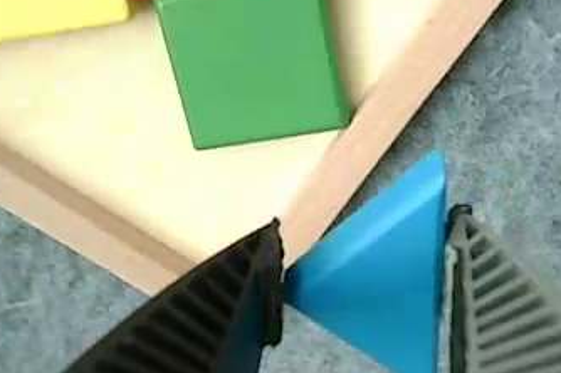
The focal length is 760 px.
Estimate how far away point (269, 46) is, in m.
0.160
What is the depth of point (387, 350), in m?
0.128
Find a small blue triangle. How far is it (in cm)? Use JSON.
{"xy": [367, 284], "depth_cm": 12.1}
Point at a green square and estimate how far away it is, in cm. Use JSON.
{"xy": [251, 51], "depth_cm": 16.0}
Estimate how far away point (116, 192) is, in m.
0.184
